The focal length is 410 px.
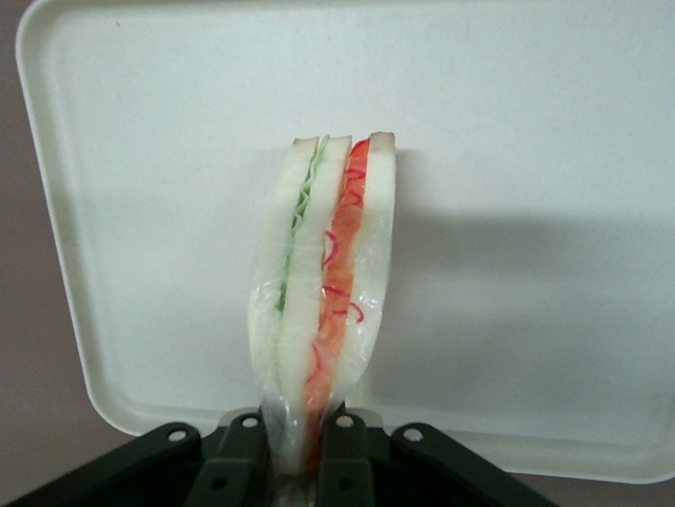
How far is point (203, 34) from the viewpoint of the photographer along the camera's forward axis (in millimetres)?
209

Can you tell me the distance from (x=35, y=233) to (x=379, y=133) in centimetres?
22.9

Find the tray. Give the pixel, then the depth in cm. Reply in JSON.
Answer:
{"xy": [548, 148], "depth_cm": 20.3}

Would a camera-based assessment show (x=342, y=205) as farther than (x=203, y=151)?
No

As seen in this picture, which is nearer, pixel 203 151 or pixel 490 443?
pixel 203 151

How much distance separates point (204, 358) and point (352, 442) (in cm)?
18.5

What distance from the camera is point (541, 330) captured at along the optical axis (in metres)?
0.231

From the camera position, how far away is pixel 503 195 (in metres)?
0.213

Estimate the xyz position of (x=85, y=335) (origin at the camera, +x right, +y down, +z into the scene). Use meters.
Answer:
(-0.168, 0.050, 0.269)

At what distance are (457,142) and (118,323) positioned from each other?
237 mm

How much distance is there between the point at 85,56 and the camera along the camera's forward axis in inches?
8.67

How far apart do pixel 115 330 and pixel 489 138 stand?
0.844 ft

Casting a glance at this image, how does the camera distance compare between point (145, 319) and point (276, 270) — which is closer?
point (276, 270)

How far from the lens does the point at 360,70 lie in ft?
0.671

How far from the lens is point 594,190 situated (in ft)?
0.678

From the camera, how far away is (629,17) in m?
0.184

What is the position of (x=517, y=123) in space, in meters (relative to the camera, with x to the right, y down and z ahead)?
(0.088, -0.067, 0.202)

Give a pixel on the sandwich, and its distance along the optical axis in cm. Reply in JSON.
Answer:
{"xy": [322, 285], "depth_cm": 13.3}

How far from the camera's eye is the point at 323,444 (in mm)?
108
